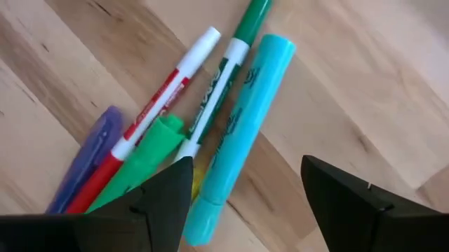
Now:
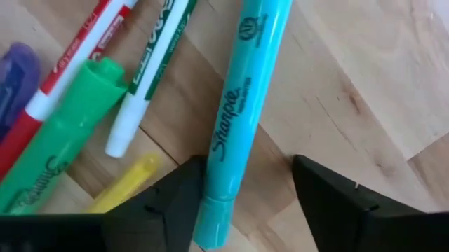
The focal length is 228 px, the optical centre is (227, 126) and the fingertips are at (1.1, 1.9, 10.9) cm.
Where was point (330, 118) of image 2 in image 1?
[344, 155]
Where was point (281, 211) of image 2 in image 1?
[307, 235]
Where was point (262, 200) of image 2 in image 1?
[290, 226]
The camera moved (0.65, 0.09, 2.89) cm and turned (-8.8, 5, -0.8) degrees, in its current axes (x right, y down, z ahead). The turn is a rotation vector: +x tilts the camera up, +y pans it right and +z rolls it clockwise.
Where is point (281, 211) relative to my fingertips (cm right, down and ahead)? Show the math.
Match in image 1: (307, 235)
Lens distortion: small, but the point shifts too little to triangulate reliably
Estimated depth ≈ 10.7 cm
Right of the camera = (x − centre x) × depth / focal length = (281 − 227) × 10.7 / 228 = 2.5 cm
Down from the camera = (y − centre y) × depth / focal length = (211 − 126) × 10.7 / 228 = 4.0 cm
Offset = (right, down, depth) − fingertips = (2.5, 4.0, 10.7) − (1.1, 1.9, 10.9) = (1.4, 2.1, -0.2) cm
Would closing now pinch that exact spot? no
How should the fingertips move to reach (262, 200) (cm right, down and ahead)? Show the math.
Match in image 1: (290, 226)
Lens distortion: small
Corrected for the turn = (290, 226) rotated by (8.8, -5, 0.8) degrees = (265, 186)
Shift in y = 186 − 200 = -14 px
Pixels from centre = 186 − 126 = 60 px
Depth = (focal length × move down − pixels from centre × move ahead) / shift = (228 × 0.09 − 60 × 2.89) / (-14) = (20.52 − 173.4) / (-14) = -152.88 / (-14) = 10.9 cm
Right of the camera = (x − centre x) × depth / focal length = (262 − 227) × 10.9 / 228 = 1.7 cm
Down from the camera = (y − centre y) × depth / focal length = (200 − 126) × 10.9 / 228 = 3.5 cm
Offset = (right, down, depth) − fingertips = (1.7, 3.5, 10.9) − (1.1, 1.9, 10.9) = (0.6, 1.6, 0.0) cm
Would closing now pinch that exact spot? maybe
